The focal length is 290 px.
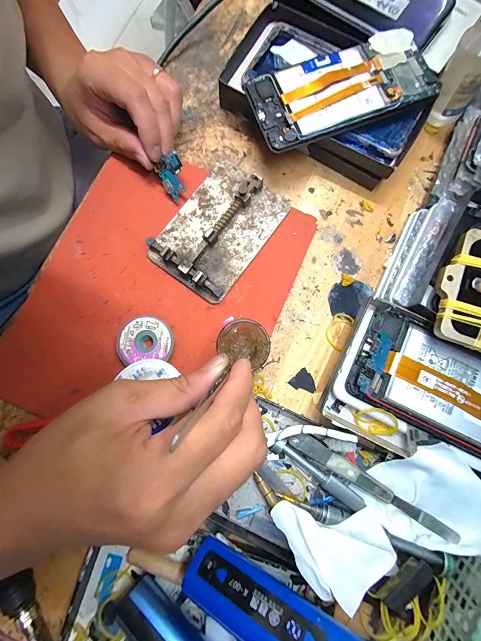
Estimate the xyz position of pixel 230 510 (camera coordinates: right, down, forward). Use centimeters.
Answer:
(-0.8, 14.9, 22.8)

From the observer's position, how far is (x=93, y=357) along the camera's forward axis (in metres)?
0.245

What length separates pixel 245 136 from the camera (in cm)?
28.3

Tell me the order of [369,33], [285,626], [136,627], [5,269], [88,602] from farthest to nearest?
1. [5,269]
2. [369,33]
3. [88,602]
4. [136,627]
5. [285,626]

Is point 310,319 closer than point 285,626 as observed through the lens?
No

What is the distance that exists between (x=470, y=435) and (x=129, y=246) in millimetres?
304

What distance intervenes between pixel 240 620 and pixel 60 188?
436 millimetres

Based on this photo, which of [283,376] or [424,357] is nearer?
[424,357]

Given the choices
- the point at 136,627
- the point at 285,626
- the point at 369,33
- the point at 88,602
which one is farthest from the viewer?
the point at 369,33

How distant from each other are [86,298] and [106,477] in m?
0.178

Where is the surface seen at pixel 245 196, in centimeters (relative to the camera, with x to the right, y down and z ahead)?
(0.4, -10.7, 25.2)

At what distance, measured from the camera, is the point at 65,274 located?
254 mm

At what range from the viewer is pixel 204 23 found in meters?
0.297

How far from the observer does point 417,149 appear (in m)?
0.286

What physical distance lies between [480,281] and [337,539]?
0.203m

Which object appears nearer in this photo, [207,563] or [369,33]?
[207,563]

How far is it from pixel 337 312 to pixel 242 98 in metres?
0.205

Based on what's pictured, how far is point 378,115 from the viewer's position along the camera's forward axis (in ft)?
0.801

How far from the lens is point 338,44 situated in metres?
0.258

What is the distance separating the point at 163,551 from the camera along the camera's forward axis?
0.395 ft

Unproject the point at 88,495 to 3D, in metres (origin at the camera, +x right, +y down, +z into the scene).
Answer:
(-0.061, 0.070, 0.116)

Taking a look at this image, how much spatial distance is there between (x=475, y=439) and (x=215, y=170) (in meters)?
0.298

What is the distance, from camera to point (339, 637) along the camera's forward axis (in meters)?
0.160
